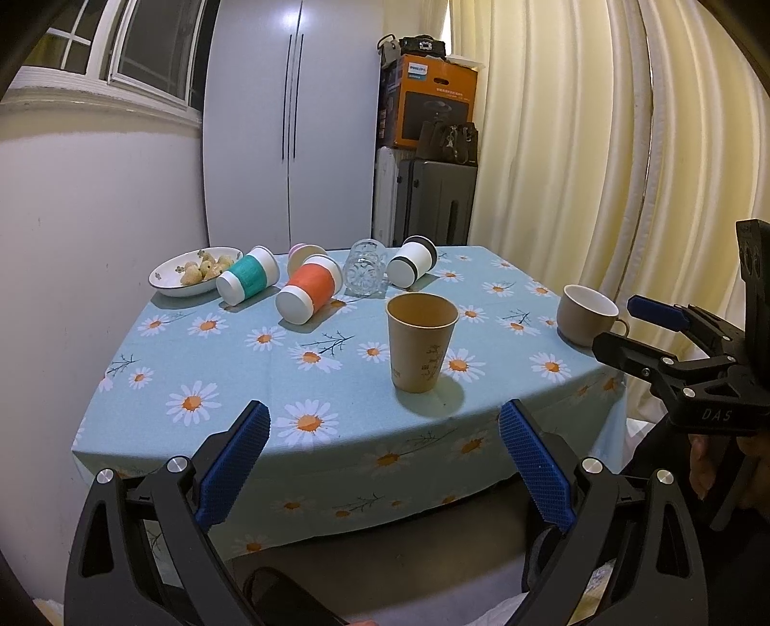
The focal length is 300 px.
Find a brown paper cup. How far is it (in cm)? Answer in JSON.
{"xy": [421, 341], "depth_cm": 26.0}
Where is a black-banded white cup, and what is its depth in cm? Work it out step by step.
Position in the image: (413, 261)
Opposite edges: (397, 248), (423, 275)
Apparent size = √((423 − 397)² + (275 − 248)²) = 37 px
Actual size ≈ 6.6 cm
Depth = focal length × actual size ÷ apparent size = 300 × 6.6 ÷ 37 = 53.5 cm
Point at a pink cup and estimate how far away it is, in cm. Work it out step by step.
Position in the image: (304, 252)
Opposite edges: (287, 264), (318, 245)
Apparent size = √((318 − 287)² + (264 − 245)²) = 36 px
Actual size ≈ 5.9 cm
Depth = focal length × actual size ÷ apparent size = 300 × 5.9 ÷ 36 = 49.2 cm
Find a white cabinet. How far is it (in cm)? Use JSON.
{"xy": [294, 125], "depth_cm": 131.1}
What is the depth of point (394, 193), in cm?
149.2
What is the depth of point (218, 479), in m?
0.067
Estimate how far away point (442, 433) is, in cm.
28.0
